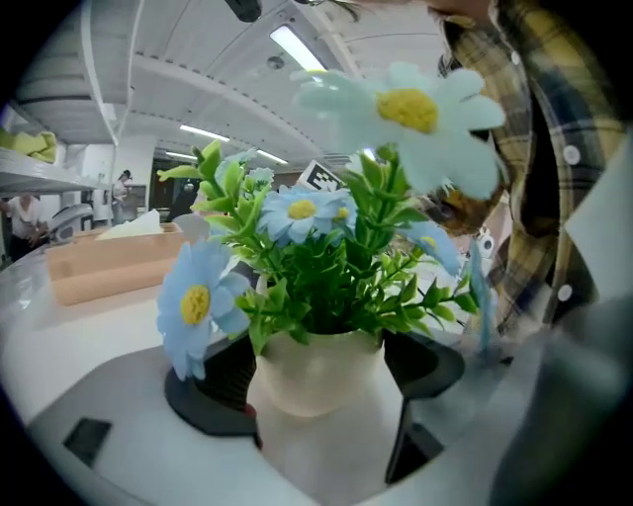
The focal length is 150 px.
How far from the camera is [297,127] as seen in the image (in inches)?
114.47

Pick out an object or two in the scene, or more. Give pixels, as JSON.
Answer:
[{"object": "flower pot", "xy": [315, 361]}, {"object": "blue daisies", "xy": [298, 212]}]

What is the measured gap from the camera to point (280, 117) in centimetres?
250.7

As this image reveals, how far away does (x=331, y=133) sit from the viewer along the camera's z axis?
2992mm
